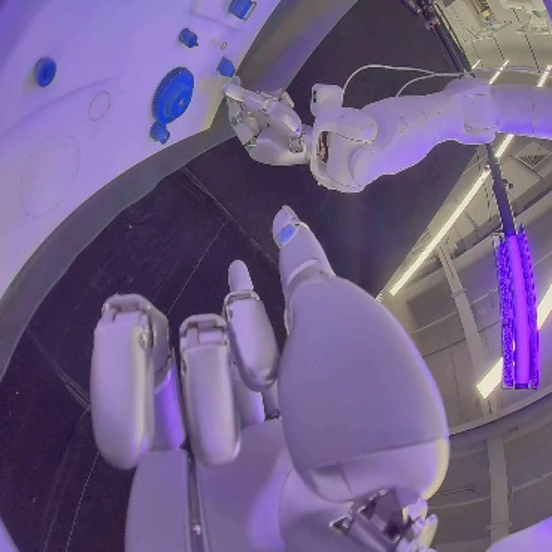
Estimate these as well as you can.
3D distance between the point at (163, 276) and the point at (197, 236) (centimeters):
19.5
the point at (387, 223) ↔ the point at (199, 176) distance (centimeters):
108.2
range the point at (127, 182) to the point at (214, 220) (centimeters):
63.9
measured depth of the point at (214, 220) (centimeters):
86.1
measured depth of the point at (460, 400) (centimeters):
161.0
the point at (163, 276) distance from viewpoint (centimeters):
75.5
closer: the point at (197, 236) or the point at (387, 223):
point at (197, 236)
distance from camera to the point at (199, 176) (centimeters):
77.4
